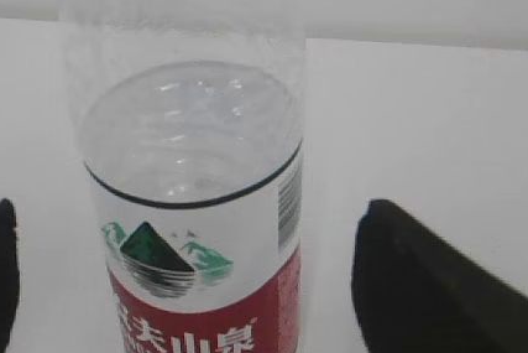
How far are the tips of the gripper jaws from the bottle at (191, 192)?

Approx. 24 mm.

